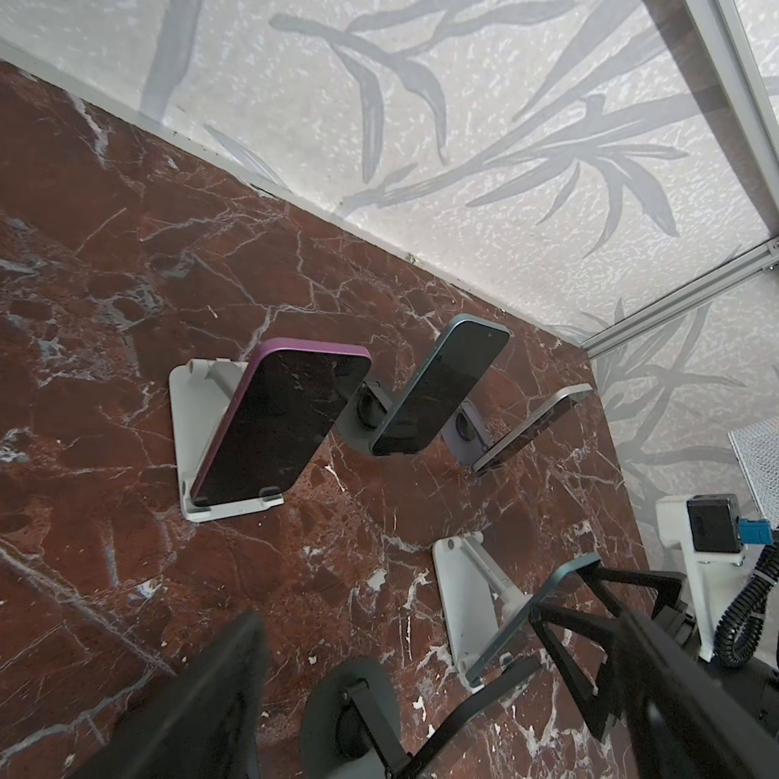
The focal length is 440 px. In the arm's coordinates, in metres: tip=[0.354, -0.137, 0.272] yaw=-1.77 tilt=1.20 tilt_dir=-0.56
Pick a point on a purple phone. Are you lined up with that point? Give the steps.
Purple phone: at (303, 377)
Going straight down, the gripper lands at: (134, 683)
Gap right in the picture ≈ 0.008 m
Gap up in the picture ≈ 0.132 m
Picture right, in the arm's axes = (cos(yaw), sin(yaw)) = (cos(-1.77), sin(-1.77)) = (-0.198, -0.980)
Picture up, in the arm's axes = (-sin(yaw), cos(yaw)) = (0.980, -0.198)
Move = gap right * picture right + gap up * picture up = 0.008 * (-0.198, -0.980) + 0.132 * (0.980, -0.198) = (0.128, -0.034) m
Goal = tip + move = (0.354, -0.137) + (0.128, -0.034) = (0.482, -0.171) m
Length of the move = sqrt(0.128^2 + (-0.034)^2) = 0.132 m
Lined up (within 0.02 m)? 0.132 >= 0.02, so no
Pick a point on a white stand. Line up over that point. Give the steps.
White stand: at (204, 382)
Going straight down, the gripper lands at: (134, 683)
Gap right in the picture ≈ -0.017 m (measured in the arm's xy plane; from this camera angle, the point appears right of the landing spot)
Gap up in the picture ≈ 0.181 m
Picture right, in the arm's axes = (cos(yaw), sin(yaw)) = (cos(-1.77), sin(-1.77)) = (-0.198, -0.980)
Picture up, in the arm's axes = (-sin(yaw), cos(yaw)) = (0.980, -0.198)
Move = gap right * picture right + gap up * picture up = -0.017 * (-0.198, -0.980) + 0.181 * (0.980, -0.198) = (0.181, -0.019) m
Goal = tip + move = (0.354, -0.137) + (0.181, -0.019) = (0.535, -0.156) m
Length of the move = sqrt(0.181^2 + (-0.019)^2) = 0.182 m
Lined up before moving (within 0.02 m)? 0.182 >= 0.02, so no
